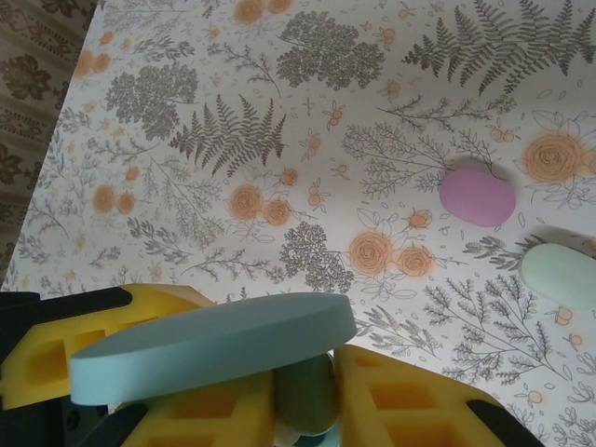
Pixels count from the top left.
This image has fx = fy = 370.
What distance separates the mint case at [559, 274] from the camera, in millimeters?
269 millimeters
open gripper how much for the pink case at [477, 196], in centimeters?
5.9 centimeters
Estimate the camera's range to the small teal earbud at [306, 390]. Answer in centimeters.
8.0 centimeters
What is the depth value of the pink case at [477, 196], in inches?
11.7 inches
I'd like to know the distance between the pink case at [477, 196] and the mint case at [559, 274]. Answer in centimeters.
8.2 centimeters
